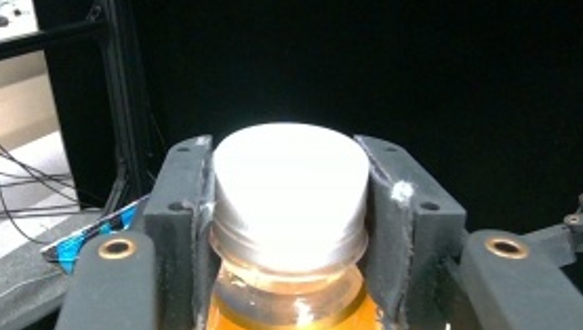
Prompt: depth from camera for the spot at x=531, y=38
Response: 914 mm

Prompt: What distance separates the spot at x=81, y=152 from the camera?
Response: 1349 mm

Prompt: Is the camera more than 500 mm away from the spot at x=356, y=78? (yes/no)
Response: yes

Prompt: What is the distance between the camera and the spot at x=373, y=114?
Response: 1106 mm

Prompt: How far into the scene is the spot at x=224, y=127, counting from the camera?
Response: 1308 mm

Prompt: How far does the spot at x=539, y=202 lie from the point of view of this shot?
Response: 1037 mm

